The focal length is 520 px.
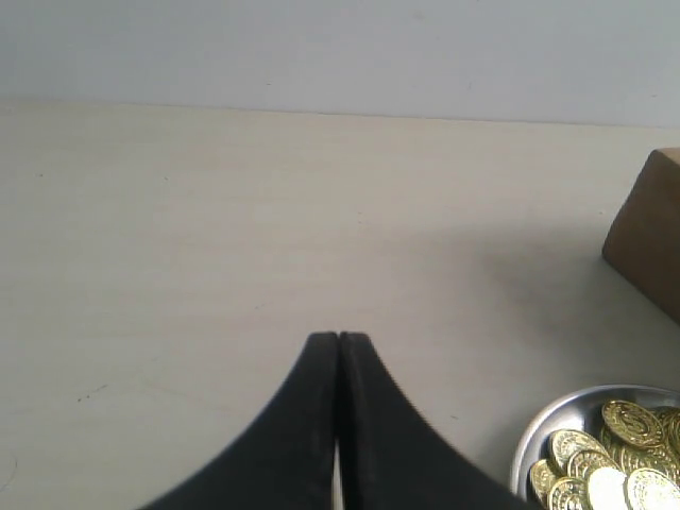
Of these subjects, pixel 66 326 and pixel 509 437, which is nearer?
pixel 509 437

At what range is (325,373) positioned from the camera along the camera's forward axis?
0.312 ft

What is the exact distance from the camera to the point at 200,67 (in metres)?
0.631

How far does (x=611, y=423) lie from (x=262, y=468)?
299 millimetres

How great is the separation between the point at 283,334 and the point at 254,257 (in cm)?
8.8

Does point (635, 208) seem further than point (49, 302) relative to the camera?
Yes

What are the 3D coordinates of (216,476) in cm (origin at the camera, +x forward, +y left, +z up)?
(6.5, 1.5, -3.0)

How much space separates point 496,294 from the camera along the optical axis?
1.343ft

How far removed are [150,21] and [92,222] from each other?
0.274 meters

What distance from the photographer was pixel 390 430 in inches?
3.05

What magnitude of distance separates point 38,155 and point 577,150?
1.974ft

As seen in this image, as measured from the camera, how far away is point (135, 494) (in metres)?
0.266

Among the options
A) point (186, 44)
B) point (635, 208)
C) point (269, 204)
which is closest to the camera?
point (635, 208)

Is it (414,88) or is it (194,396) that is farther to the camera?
(414,88)

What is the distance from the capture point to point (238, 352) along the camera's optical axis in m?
0.344

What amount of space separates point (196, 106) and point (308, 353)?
61.1cm

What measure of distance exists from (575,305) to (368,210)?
194 mm

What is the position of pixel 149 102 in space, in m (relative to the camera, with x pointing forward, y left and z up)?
(0.654, 0.234, 0.160)

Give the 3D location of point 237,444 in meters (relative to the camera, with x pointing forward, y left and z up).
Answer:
(0.073, 0.014, -0.030)

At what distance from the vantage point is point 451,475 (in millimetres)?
66

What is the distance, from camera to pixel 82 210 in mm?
460

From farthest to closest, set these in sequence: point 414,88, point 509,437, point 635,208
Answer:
point 414,88, point 635,208, point 509,437

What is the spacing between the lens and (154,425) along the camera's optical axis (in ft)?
0.976
